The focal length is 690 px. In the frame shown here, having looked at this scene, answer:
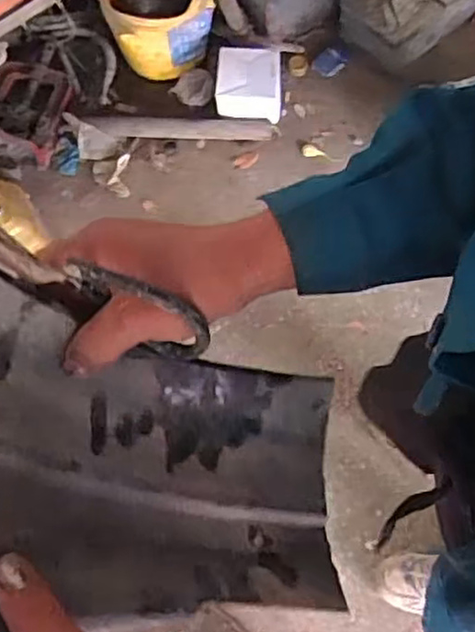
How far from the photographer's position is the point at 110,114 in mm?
1759

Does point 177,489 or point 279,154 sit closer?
point 177,489

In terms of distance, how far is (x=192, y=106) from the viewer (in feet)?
5.782

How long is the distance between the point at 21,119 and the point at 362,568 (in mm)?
1344

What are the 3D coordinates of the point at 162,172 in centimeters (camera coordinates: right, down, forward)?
(-19.0, -36.4, 172.2)

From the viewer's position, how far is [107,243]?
1.377 ft

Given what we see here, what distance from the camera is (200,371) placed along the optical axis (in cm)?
49.6

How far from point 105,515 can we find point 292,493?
0.149 m

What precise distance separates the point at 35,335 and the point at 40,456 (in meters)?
0.072

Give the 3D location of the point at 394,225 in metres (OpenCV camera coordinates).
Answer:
(0.097, -0.057, 0.422)

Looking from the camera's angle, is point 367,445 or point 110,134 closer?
point 367,445

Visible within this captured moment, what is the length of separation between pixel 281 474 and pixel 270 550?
0.056 meters

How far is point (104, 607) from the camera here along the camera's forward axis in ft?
1.346

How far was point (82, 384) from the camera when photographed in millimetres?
449

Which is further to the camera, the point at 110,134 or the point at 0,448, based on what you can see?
the point at 110,134

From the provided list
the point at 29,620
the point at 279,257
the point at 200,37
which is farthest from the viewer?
the point at 200,37

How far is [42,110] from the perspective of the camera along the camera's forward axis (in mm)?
1778

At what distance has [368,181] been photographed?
0.417 meters

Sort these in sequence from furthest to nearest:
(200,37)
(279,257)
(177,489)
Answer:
(200,37), (177,489), (279,257)

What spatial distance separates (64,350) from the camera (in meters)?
0.430

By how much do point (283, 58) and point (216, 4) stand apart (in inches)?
8.43

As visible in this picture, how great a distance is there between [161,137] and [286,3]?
1.546 feet

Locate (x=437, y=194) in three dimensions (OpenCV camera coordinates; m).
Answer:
(0.122, -0.074, 0.415)
